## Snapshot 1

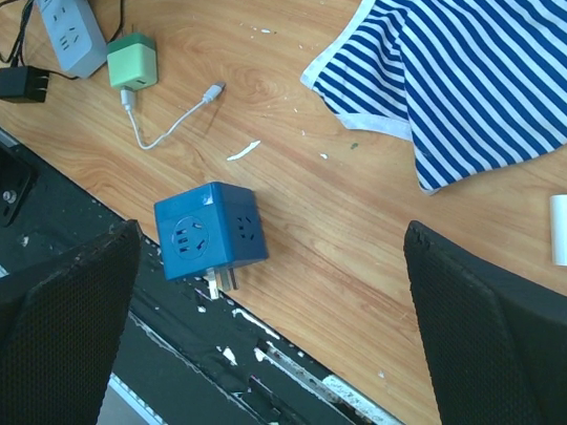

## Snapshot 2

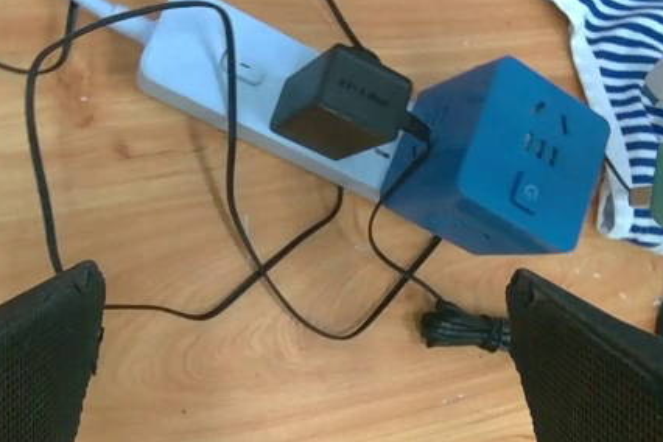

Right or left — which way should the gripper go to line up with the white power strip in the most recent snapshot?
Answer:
Left
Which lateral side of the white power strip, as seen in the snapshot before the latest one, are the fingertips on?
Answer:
Right
